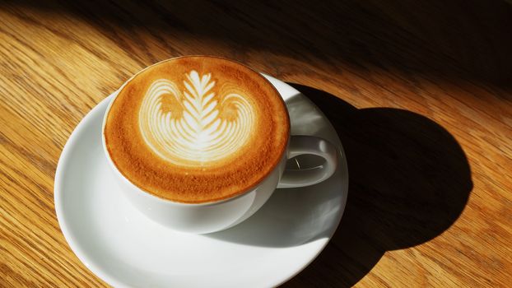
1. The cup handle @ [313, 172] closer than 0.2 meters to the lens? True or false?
false
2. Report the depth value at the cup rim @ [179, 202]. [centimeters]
The depth is 43.1 centimeters.
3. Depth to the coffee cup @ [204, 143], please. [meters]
The camera is 0.455 meters from the coffee cup @ [204, 143].
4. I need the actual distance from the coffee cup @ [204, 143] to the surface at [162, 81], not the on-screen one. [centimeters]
Approximately 4.6 centimeters.
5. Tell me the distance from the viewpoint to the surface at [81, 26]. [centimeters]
Estimated at 57.8 centimeters.
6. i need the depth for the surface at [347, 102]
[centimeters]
Roughly 55.4 centimeters.
